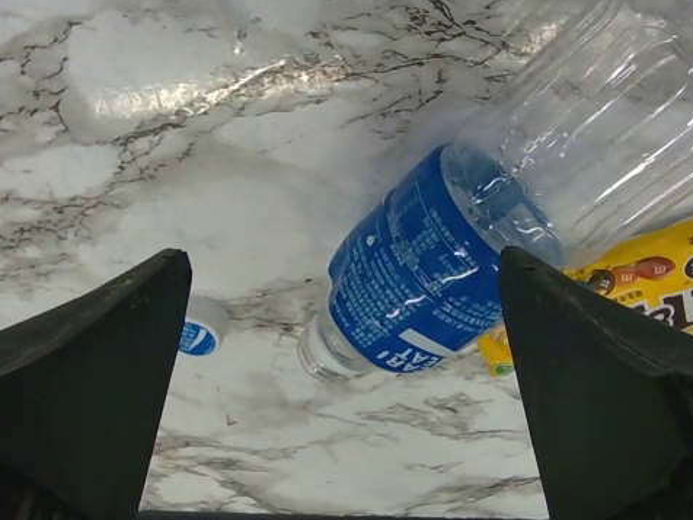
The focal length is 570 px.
The horizontal direction the label must move in the image to reach the bottle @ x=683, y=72 is right.
The answer for where the label is vertically in the image relative to the bottle is down.
